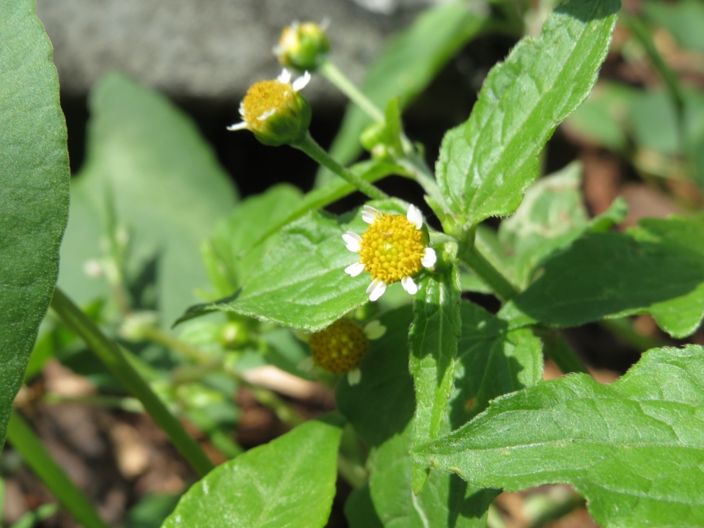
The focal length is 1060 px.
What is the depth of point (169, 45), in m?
0.12
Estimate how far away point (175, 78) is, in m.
0.12
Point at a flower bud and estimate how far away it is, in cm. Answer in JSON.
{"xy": [276, 110], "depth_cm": 6.2}
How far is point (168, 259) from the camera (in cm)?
10.4
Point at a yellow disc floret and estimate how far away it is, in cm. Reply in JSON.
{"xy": [391, 248], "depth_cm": 5.9}
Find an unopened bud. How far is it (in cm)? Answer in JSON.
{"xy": [302, 46], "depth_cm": 8.1}
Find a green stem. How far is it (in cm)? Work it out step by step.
Location: (130, 380)
Opposite edges: (54, 290), (210, 469)
Span in the image = sqrt((210 - 54)^2 + (469 - 290)^2) = 237 px
Actual span ≈ 1.5 cm
Distance from the camera = focal length * actual span / span in the image = 1060 * 1.5 / 237 = 6.7 cm
